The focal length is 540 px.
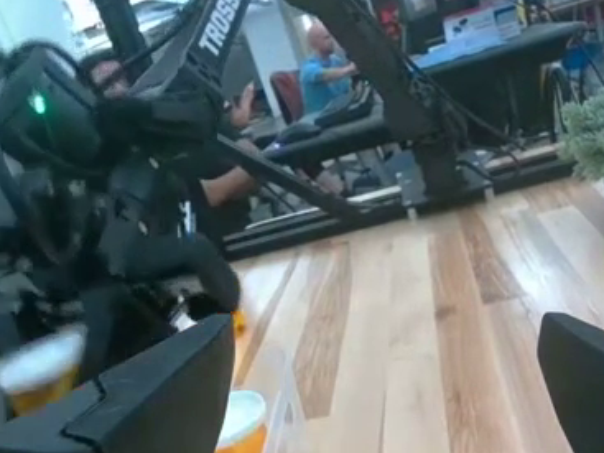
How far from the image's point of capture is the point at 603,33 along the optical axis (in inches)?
155.54

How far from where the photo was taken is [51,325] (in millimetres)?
328

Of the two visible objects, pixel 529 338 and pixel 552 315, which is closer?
pixel 552 315

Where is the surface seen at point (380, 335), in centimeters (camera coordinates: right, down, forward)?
(7.2, 9.8, 47.7)

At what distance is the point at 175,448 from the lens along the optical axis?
78 mm

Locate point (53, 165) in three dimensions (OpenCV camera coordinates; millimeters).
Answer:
(-154, -38, 345)

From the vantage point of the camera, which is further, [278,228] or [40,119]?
[278,228]

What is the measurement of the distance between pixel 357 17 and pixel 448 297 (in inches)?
12.40

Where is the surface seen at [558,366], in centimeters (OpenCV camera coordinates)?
(4.8, 2.6, 9.5)

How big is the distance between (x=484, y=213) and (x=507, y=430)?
15.42 inches

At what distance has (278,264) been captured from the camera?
0.746m

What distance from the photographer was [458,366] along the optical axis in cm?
39.7

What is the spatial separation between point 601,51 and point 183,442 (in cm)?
474.7

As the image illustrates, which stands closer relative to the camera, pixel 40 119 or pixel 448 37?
pixel 40 119

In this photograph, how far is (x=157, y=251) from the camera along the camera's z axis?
30.2cm

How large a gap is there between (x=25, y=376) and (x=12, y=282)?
0.205 feet

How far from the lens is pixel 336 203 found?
778 millimetres

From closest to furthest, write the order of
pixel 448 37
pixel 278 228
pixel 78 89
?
pixel 78 89 → pixel 278 228 → pixel 448 37

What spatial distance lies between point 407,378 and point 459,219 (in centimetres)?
32.5

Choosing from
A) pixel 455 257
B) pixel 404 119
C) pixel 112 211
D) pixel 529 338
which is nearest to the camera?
pixel 112 211

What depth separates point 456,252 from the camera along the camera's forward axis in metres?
0.584

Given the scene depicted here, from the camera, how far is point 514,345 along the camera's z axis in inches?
15.64

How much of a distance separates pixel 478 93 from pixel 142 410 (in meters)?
1.272
